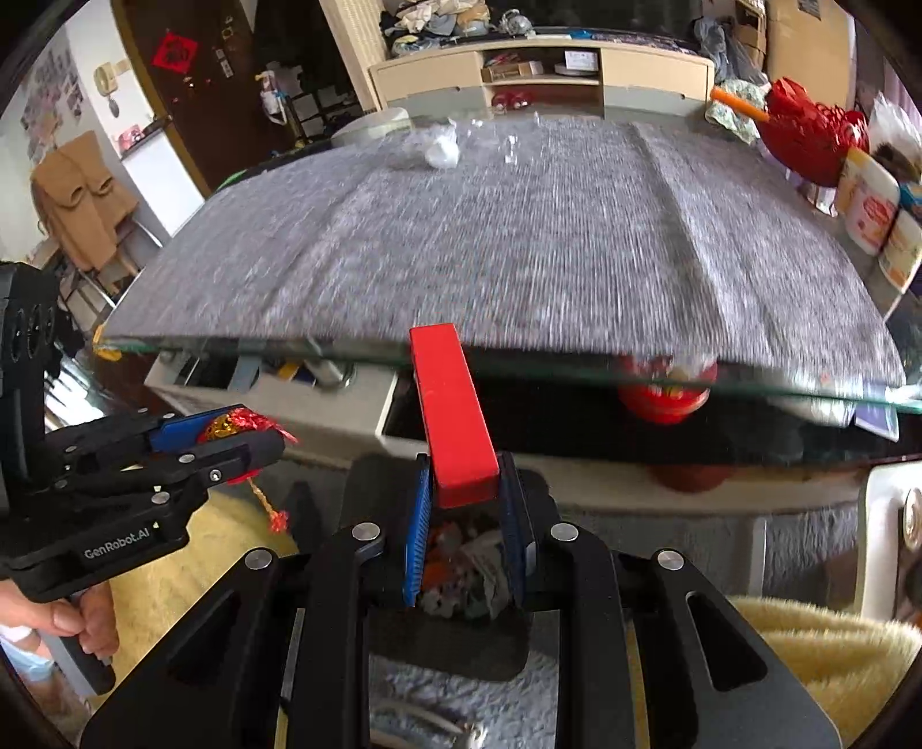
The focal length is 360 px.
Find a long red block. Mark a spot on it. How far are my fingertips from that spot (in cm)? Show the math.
Where the fingertips would meet: pixel (462, 476), depth ≈ 12.9 cm
Long red block: pixel (462, 453), depth ≈ 11.4 cm
Forward = object depth - fingertip depth = 11.4 - 12.9 = -1.5 cm
Right of the fingertips ≈ 0.0 cm
Down from the fingertips ≈ -1.2 cm
Straight-line distance = sqrt(forward^2 + right^2 + down^2) = sqrt((-1.5)^2 + 0.0^2 + (-1.2)^2) = 1.9 cm
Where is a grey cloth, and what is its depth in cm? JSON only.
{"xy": [574, 235], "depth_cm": 22.1}
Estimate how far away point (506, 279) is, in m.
0.21
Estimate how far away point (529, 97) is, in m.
1.23
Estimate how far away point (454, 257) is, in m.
0.23
